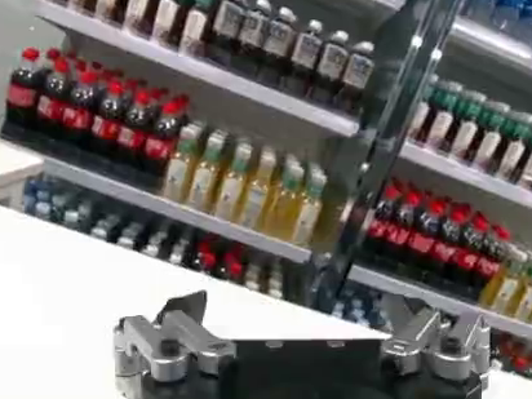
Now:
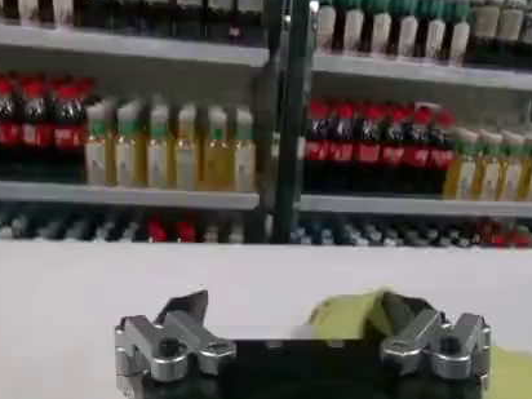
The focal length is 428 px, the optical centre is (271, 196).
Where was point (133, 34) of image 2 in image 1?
[245, 75]
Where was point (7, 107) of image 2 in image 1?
[113, 106]
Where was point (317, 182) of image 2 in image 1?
[367, 256]
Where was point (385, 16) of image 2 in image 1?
[471, 124]
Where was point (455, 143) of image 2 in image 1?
[504, 258]
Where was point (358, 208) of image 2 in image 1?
[396, 290]
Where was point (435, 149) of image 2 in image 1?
[484, 257]
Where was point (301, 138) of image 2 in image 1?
[371, 212]
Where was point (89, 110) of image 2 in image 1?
[183, 129]
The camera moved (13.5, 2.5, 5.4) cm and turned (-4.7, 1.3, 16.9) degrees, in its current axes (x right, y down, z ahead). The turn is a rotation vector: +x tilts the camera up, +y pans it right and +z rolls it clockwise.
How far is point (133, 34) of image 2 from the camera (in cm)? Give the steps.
Same point in image 1: (245, 75)
Lens distortion: small
Without the rotation = (245, 75) rotated by (4.7, -1.3, -16.9) degrees = (194, 51)
Disparity in x = 194 − 133 = 61 px
Pixels from centre = 194 − 271 = -77 px
Depth = (focal length × move right − pixels from centre × move ahead) ÷ disparity = (428 × 13.5 − (-77) × 5.4) ÷ 61 = (5778 − (-415.8)) ÷ 61 = 6193.8 ÷ 61 = 101.5 cm
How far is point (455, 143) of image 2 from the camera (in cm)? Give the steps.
Same point in image 1: (504, 258)
Lens distortion: small
Without the rotation = (504, 258) rotated by (4.7, -1.3, -16.9) degrees = (494, 155)
Disparity in x = 494 − 455 = 39 px
Pixels from centre = 494 − 271 = 223 px
Depth = (focal length × move right − pixels from centre × move ahead) ÷ disparity = (428 × 13.5 − 223 × 5.4) ÷ 39 = (5778 − 1204.2) ÷ 39 = 4573.8 ÷ 39 = 117.3 cm
